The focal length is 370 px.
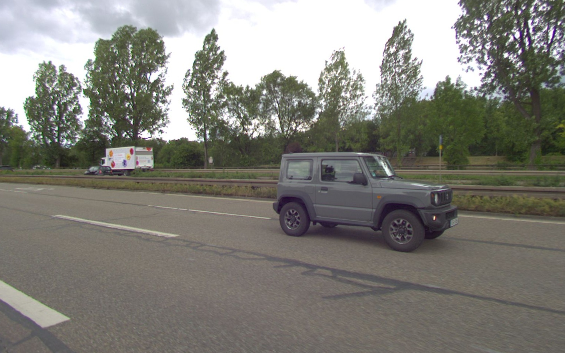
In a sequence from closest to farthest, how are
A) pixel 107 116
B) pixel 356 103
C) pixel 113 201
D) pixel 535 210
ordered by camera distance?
pixel 535 210 → pixel 113 201 → pixel 356 103 → pixel 107 116

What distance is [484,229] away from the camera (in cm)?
796

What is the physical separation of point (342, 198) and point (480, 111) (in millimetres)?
33051

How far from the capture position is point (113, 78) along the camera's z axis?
63114 mm

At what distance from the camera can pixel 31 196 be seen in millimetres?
16639

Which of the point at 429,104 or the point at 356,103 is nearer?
the point at 429,104

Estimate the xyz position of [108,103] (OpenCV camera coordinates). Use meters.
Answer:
(-27.95, -11.25, 57.83)

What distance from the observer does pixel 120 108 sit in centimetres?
5634

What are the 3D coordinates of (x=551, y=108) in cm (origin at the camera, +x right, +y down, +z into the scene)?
(2195, -543, 3038)

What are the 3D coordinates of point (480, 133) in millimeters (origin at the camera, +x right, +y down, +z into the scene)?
(17969, -3781, 33807)

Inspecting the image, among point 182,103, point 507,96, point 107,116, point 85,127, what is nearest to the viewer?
point 507,96

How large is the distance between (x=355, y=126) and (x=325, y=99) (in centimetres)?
565

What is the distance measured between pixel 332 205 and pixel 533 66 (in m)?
27.8

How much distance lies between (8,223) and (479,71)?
32561 mm

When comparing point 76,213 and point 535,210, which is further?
point 76,213

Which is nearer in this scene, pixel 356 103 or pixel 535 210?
pixel 535 210

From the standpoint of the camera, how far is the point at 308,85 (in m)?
45.9

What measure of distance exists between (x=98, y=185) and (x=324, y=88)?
26.5m

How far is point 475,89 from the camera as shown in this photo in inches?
1395

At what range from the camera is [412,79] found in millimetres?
34159

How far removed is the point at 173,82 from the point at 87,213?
59.0 m

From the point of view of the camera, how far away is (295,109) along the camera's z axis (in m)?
41.4

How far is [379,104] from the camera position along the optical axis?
38.5 meters
